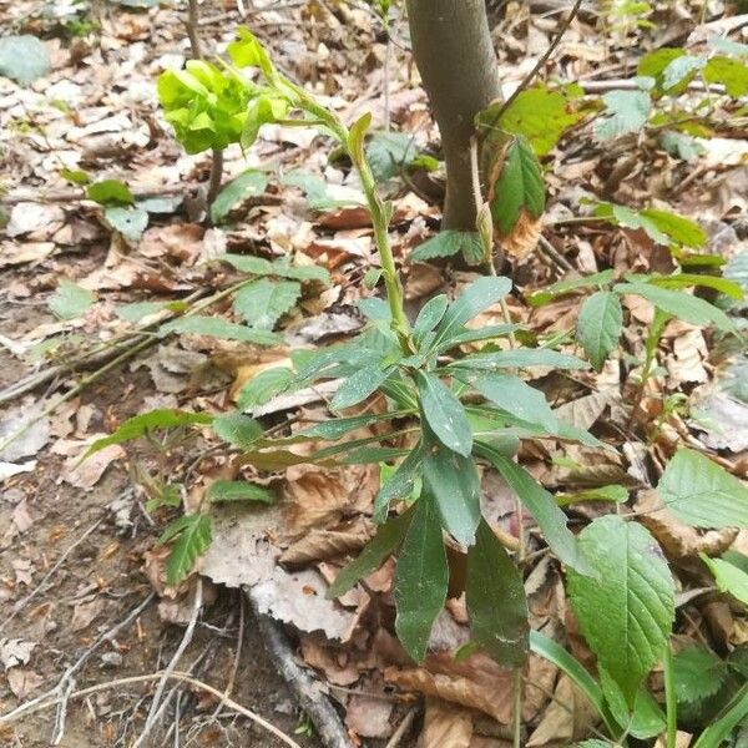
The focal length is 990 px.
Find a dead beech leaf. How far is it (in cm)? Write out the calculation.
Position in the image: (680, 531)
Endpoints: (635, 508), (723, 551)
Size in the image = sqrt((723 - 635)^2 + (551 - 508)^2) = 98 px
True size: about 5.1 cm
Distance from the camera = focal length * true size / size in the image = 990 * 5.1 / 98 = 51.5 cm
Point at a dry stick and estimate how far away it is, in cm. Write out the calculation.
Position in the image: (171, 667)
Endpoints: (139, 747), (201, 579)
Size in the image = sqrt((201 - 139)^2 + (747 - 579)^2) = 179 px
True size: about 9.2 cm
Distance from the camera = focal length * true size / size in the image = 990 * 9.2 / 179 = 50.9 cm
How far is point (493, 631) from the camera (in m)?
0.445
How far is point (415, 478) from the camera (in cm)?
44.5
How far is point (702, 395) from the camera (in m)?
0.604
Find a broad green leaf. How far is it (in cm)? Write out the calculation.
Position in the image: (622, 600)
Endpoints: (615, 515), (632, 702)
Size in the image = sqrt((632 - 615)^2 + (702 - 515)^2) = 188 px
True size: about 8.2 cm
Distance from the camera = focal length * true size / size in the image = 990 * 8.2 / 188 = 43.2 cm
